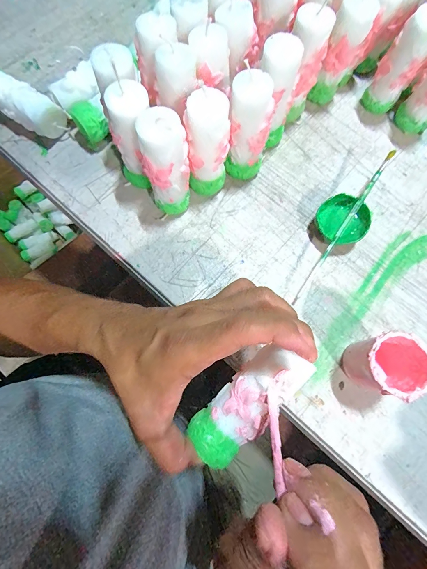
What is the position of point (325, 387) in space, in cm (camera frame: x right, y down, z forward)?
(11.0, 10.1, 28.5)

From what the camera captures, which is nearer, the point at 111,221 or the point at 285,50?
the point at 285,50

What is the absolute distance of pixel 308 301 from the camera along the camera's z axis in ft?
1.010

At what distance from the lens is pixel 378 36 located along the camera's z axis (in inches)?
13.23

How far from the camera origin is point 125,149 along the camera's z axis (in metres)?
0.281

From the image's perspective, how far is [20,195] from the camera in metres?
1.056

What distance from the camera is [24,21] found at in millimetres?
410

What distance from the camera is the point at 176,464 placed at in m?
0.200

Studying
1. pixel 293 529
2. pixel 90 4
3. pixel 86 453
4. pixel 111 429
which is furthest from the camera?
pixel 90 4

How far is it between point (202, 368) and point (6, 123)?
39.7 centimetres

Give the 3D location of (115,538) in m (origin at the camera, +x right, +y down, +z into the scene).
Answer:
(-0.072, 0.187, 0.215)

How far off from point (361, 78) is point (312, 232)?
0.812 ft

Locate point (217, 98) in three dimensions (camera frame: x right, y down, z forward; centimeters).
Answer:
(0.4, -15.7, 24.7)

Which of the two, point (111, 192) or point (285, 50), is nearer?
point (285, 50)

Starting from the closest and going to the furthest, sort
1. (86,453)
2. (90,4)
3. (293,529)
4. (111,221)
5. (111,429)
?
(293,529), (86,453), (111,429), (111,221), (90,4)

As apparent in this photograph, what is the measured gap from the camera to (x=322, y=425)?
0.280m

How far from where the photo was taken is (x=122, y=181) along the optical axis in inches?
13.46

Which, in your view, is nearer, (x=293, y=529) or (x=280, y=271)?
(x=293, y=529)

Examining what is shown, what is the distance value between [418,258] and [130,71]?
348mm

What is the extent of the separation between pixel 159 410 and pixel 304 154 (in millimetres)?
331

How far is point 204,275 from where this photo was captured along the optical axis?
1.027ft

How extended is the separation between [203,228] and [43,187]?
19.4cm

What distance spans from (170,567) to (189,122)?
387 millimetres
